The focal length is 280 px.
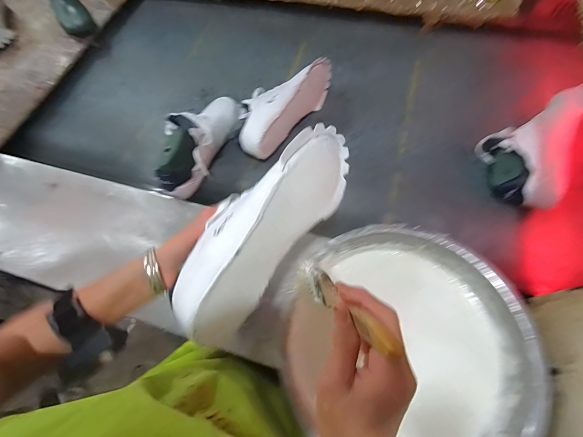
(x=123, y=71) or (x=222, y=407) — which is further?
(x=123, y=71)

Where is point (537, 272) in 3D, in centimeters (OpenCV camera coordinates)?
(46.5, 10.1, 53.5)

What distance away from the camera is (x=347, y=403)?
7.64 inches

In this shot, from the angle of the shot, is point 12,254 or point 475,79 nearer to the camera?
point 12,254

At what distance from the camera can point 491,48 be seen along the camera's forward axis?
762mm

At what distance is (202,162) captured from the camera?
611 mm

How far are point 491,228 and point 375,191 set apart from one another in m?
0.231

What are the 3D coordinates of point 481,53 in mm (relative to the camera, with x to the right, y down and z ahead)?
(509, -441, 756)

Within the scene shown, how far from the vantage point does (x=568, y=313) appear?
1.191ft

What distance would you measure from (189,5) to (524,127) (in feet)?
3.388

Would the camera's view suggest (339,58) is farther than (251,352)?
Yes

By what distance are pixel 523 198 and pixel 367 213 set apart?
287mm

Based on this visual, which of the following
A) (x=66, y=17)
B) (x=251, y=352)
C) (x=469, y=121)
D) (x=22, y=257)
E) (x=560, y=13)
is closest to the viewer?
(x=251, y=352)

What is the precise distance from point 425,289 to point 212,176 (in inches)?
19.34

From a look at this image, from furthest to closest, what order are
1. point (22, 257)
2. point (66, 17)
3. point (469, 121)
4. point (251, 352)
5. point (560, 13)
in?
point (66, 17), point (560, 13), point (469, 121), point (22, 257), point (251, 352)

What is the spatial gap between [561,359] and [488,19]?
33.23 inches

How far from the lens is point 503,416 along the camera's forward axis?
36.3 cm

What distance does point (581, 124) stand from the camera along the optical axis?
0.552 metres

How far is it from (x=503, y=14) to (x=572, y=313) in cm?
80.7

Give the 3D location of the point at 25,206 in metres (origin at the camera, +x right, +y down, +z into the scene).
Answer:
(-0.590, -0.027, 0.626)

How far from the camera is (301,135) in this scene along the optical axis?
335mm

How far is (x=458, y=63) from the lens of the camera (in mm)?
747

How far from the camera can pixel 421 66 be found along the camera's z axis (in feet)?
2.477
